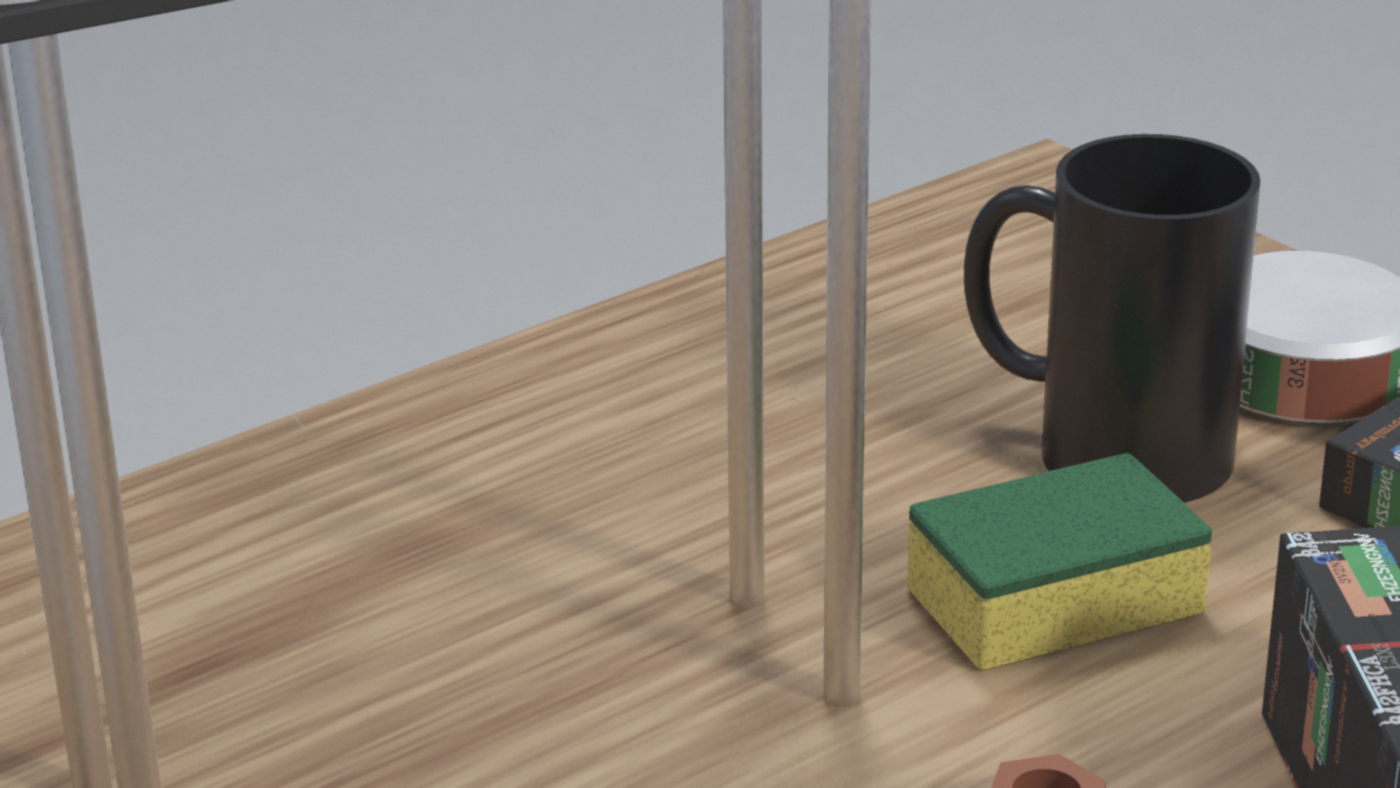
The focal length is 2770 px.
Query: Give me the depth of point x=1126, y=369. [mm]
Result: 964 mm.
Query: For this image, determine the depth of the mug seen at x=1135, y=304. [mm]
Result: 951 mm.
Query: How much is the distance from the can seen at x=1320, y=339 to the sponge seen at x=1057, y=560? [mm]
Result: 185 mm.
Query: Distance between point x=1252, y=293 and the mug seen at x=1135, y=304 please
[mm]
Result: 121 mm.
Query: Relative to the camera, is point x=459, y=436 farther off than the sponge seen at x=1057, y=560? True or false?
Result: True.
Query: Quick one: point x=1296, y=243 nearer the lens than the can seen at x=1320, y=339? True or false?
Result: False.
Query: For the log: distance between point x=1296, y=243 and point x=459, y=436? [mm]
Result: 2259 mm.
